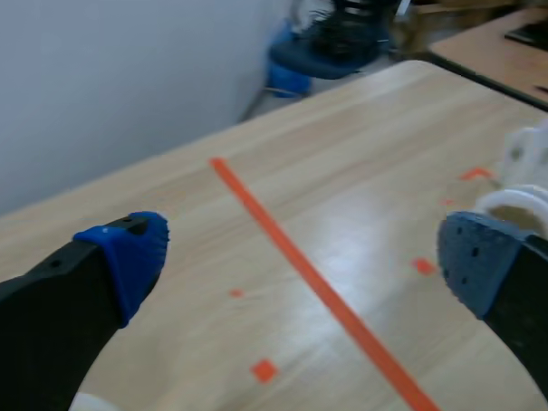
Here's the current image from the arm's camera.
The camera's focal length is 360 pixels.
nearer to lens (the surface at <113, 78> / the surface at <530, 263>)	The surface at <530, 263>.
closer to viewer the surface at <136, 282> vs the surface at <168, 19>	The surface at <136, 282>.
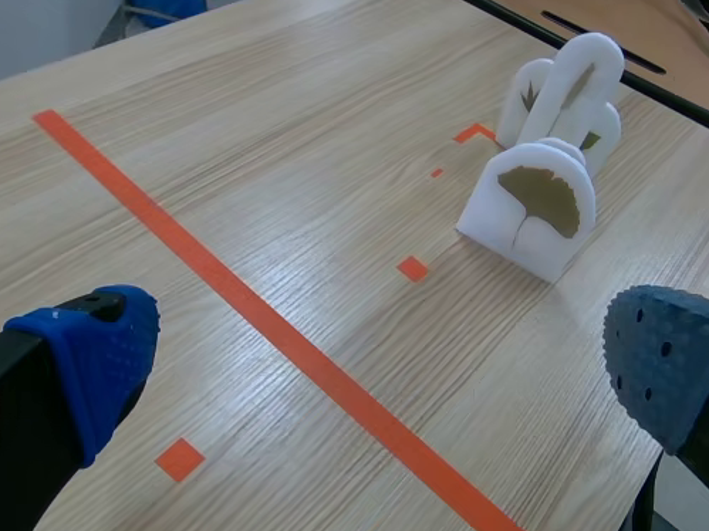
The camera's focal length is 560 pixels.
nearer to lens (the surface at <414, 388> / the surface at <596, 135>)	The surface at <414, 388>.
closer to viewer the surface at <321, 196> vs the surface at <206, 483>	The surface at <206, 483>.
